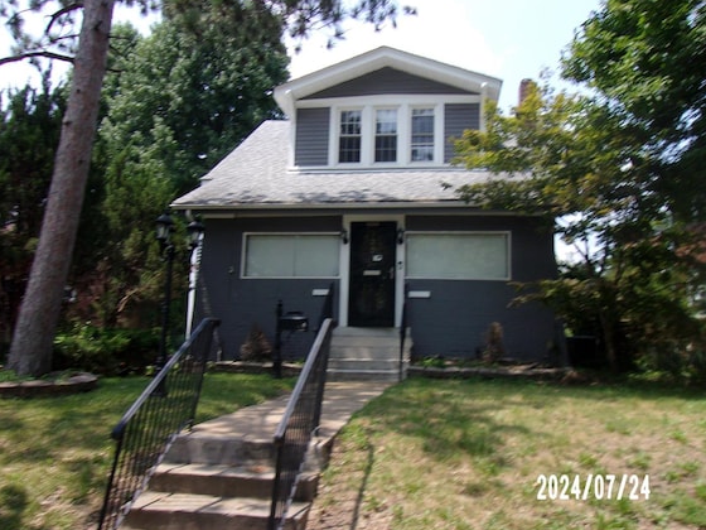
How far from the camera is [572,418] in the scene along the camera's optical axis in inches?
214

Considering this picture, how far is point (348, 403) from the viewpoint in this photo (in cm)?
673

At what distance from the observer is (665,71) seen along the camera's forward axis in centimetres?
724

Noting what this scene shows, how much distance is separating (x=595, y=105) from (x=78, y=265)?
372 inches

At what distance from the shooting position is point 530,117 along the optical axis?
28.6ft

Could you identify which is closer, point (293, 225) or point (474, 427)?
point (474, 427)

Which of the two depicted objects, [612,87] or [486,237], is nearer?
[612,87]

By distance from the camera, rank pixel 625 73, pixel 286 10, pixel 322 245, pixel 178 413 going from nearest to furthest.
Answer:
pixel 178 413, pixel 625 73, pixel 286 10, pixel 322 245

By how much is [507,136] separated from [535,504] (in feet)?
21.2

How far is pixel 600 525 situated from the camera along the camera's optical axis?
3622 mm

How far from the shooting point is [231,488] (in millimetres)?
4318

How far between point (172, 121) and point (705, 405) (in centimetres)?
2180

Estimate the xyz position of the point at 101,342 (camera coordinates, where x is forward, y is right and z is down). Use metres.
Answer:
(9.62, -4.22, 1.30)

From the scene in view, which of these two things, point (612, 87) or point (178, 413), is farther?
point (612, 87)

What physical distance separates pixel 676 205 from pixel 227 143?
1839cm

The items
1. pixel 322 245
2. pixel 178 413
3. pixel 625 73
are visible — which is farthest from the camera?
pixel 322 245

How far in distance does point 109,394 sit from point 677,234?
312 inches

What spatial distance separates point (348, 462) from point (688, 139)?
20.8ft

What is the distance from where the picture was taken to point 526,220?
1025 cm

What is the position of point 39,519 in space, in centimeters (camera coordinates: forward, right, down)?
(408, -221, 179)

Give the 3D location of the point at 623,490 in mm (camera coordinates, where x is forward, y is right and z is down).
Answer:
(3956, 1887, 1568)

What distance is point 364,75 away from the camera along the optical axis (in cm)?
1203

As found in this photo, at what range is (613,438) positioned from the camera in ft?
15.6
